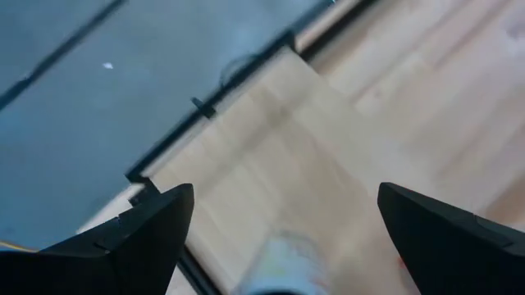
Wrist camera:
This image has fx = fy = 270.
Up or down in my own frame, to aim at the pale canned beverage?
down
